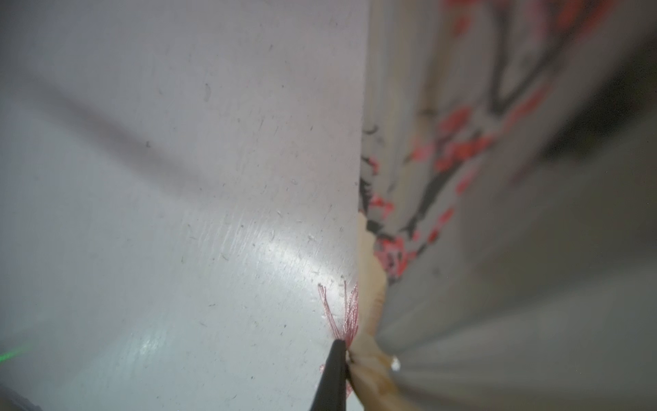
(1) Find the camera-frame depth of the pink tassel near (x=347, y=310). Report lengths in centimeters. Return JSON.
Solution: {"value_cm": 13}
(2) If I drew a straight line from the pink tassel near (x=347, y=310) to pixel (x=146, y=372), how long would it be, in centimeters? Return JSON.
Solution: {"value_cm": 15}
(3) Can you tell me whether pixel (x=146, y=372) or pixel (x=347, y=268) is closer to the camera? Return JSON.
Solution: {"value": "pixel (x=347, y=268)"}
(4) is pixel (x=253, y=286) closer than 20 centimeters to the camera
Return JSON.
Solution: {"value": true}
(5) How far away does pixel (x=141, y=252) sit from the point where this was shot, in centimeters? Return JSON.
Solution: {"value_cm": 15}
